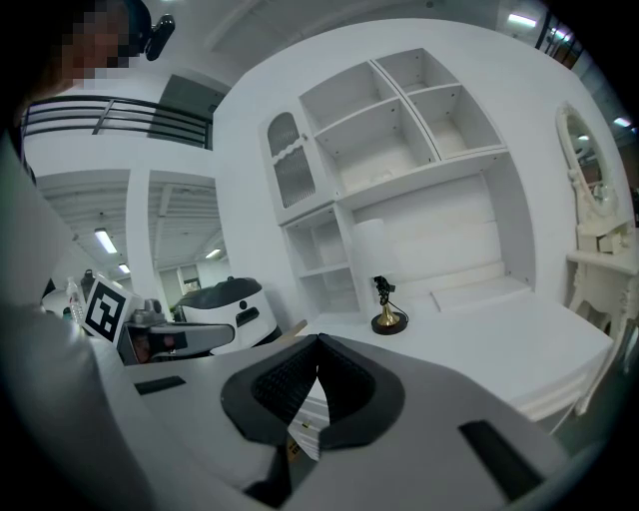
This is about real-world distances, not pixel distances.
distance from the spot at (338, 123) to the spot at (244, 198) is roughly one hundred eight centimetres
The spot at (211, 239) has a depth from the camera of three hundred seventy-two centimetres.
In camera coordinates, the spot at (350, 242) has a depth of fifty-nine centimetres.
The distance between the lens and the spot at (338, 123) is forty-nine centimetres.
